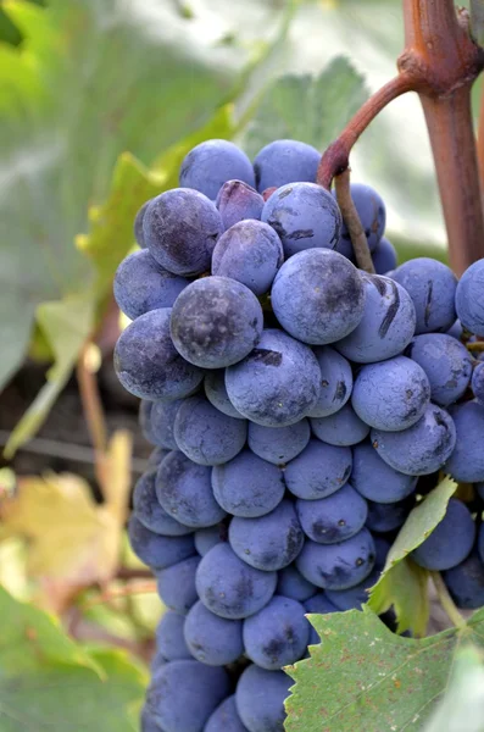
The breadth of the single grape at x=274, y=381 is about 0.6 inches.
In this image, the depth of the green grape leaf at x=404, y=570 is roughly 8.8 inches.
